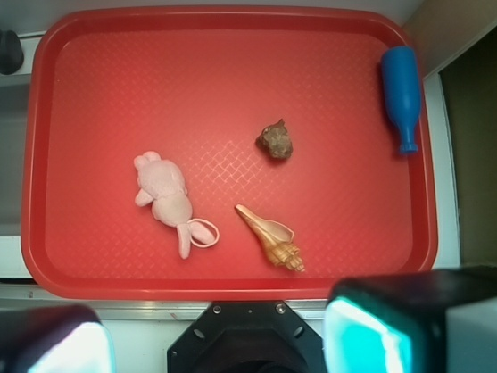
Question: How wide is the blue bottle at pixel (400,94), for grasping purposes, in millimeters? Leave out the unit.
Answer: 34

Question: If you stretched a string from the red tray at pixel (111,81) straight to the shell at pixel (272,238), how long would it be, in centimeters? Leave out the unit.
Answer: 23

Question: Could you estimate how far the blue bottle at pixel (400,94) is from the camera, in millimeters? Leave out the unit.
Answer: 282

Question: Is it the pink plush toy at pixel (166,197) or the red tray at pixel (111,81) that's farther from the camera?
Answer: red tray

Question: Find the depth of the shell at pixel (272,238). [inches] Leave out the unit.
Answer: 11

